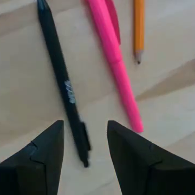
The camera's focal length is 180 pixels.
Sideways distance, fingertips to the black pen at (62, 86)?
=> About 1.7 centimeters to the left.
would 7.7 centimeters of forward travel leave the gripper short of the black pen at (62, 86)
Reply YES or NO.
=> NO
